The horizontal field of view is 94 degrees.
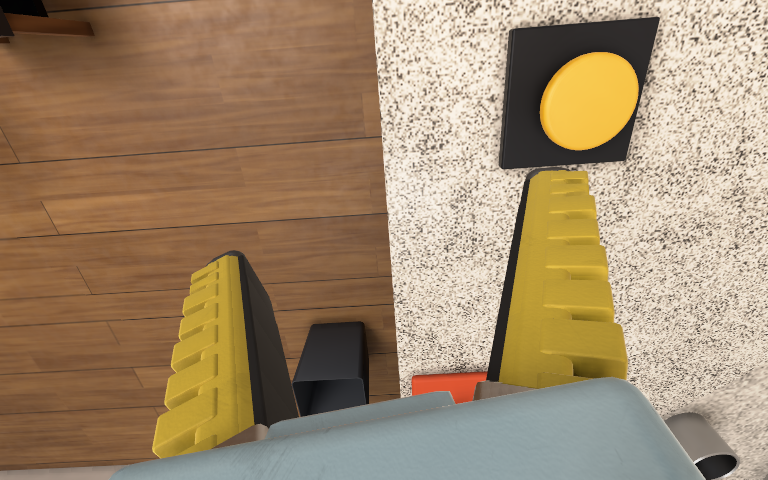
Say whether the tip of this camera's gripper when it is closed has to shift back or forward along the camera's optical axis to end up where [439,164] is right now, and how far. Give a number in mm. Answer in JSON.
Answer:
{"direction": "forward", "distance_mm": 187}

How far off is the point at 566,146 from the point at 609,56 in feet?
0.215

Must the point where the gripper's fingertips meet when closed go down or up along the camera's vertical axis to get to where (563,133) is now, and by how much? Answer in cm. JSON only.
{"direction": "up", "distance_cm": 8.4}

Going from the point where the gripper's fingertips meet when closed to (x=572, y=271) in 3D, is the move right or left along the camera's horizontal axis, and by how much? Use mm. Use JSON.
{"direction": "right", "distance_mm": 41}

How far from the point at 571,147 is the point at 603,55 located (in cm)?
6.5

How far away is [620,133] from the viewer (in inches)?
12.04

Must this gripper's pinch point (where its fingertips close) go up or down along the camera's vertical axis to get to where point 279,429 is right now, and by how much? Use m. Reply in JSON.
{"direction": "down", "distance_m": 0.030}

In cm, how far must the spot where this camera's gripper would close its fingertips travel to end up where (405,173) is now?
20.2

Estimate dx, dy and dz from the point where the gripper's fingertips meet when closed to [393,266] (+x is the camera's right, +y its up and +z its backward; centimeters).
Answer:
(1.0, -2.7, -23.8)

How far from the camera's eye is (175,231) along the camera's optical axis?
53.51 inches

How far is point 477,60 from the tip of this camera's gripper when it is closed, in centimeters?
22.1

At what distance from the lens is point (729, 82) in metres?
0.297

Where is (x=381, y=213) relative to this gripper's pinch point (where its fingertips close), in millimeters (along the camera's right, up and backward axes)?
(-10, 100, -1187)

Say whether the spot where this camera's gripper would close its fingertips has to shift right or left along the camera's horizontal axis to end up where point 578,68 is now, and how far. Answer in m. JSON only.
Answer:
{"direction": "right", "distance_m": 0.140}

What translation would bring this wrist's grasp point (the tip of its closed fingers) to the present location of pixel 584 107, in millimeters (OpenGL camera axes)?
(151, 101, -129)

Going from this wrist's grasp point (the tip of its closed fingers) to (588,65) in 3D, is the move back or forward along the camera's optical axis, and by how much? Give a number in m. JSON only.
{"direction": "forward", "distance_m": 0.116}

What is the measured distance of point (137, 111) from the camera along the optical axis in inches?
45.62

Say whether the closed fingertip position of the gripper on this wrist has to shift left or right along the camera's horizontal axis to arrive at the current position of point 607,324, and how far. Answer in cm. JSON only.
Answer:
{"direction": "right", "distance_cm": 3.9}

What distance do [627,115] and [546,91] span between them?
2.57 inches

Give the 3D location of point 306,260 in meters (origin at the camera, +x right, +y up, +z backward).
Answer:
(-0.308, -0.082, -1.420)
